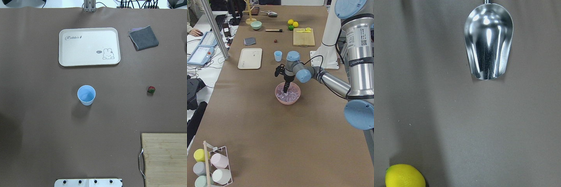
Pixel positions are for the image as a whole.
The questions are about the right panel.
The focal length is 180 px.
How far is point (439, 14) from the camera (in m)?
0.400
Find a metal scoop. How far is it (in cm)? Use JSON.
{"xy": [488, 43], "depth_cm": 36.6}
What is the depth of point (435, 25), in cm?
40.0
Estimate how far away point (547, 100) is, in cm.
38.8
